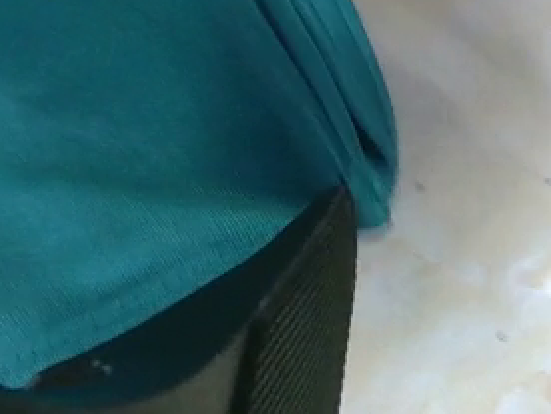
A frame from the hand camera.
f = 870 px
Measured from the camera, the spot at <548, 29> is 14.9 cm away.
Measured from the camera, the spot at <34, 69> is 14.0 cm away.
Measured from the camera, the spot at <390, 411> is 18.0 cm away.
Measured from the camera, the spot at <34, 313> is 15.8 cm away.
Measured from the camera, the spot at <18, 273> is 15.5 cm away.
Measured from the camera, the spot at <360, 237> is 16.3 cm away.
